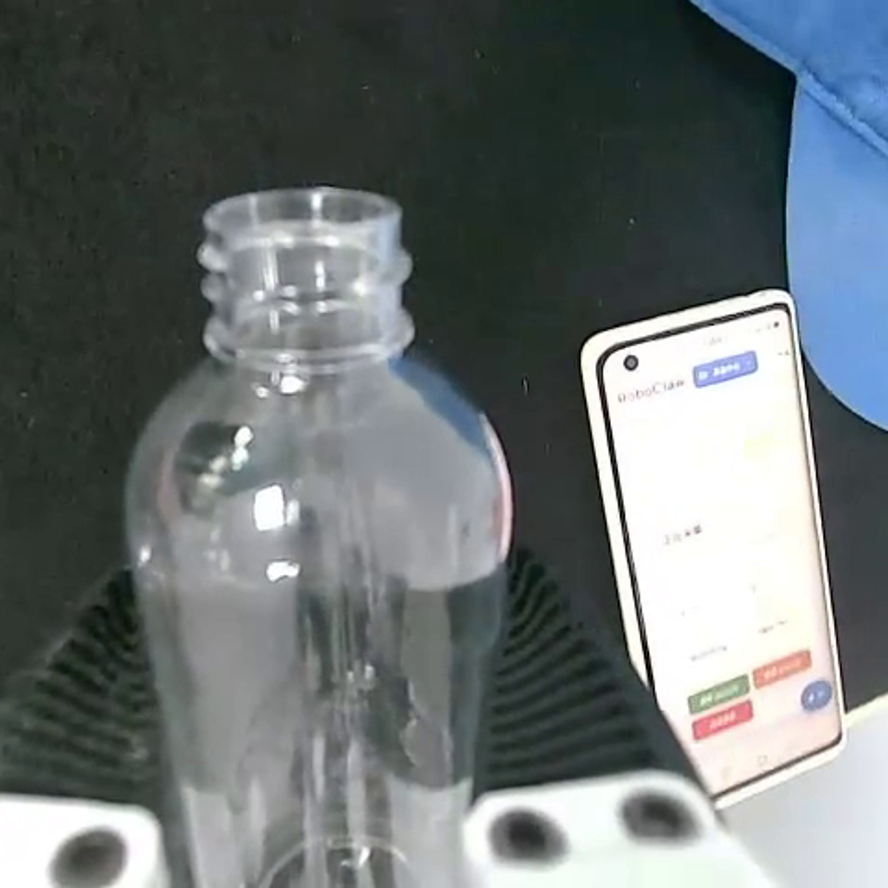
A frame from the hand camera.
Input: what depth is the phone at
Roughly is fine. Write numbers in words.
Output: Ten inches.
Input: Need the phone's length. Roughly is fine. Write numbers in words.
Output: Six inches.
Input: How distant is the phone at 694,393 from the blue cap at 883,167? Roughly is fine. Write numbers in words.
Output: Four inches.
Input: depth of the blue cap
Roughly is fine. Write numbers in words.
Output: Ten inches.
